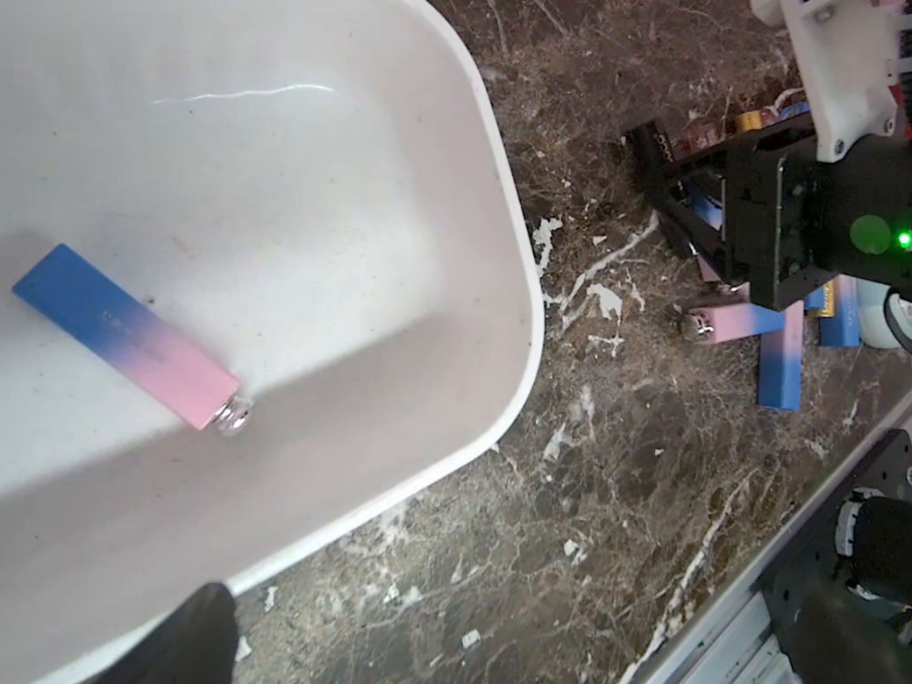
left or right from the jaws to the square blue-to-pink lipstick: left
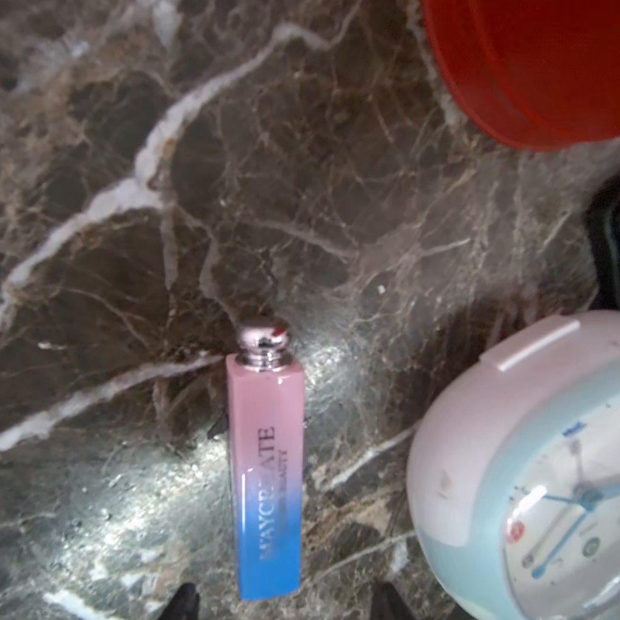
left or right from the jaws to the clock: right
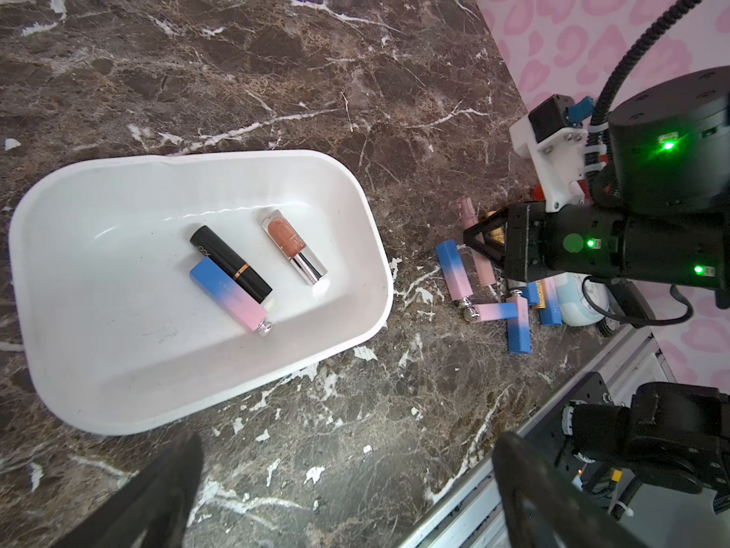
left or right from the jaws to the storage box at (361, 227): right
